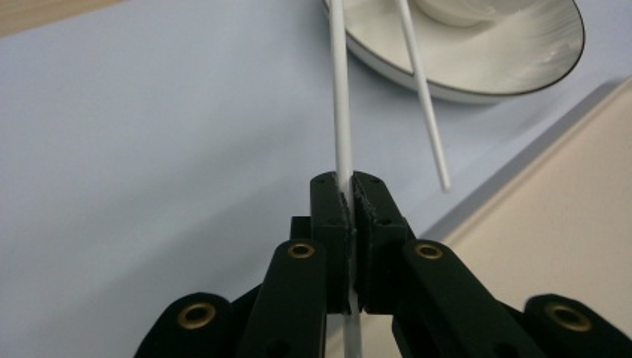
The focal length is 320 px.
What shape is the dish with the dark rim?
Round
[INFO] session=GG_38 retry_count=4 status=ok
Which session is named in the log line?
The session in the log line is GG_38.
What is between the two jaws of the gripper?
A thin white stick
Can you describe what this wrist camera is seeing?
A black gripper with brass-coloured rings at its joints is holding a thin white stick. Ahead of it is a white dish with a dark rim, with another thin white stick by it. They are over a pale surface, with a beige area at the lower right.
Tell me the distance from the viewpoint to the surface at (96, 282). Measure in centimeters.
About 14.8 cm.
